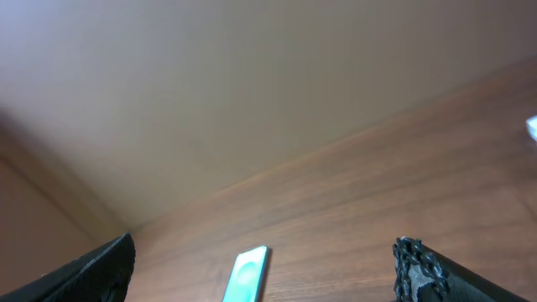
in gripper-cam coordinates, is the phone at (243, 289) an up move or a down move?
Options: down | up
down
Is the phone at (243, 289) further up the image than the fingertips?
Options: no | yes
no
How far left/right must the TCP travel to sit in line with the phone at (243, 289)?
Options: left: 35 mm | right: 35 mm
left: 35 mm
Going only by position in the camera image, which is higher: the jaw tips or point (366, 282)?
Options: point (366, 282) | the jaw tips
the jaw tips
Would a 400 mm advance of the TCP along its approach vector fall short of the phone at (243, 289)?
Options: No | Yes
No
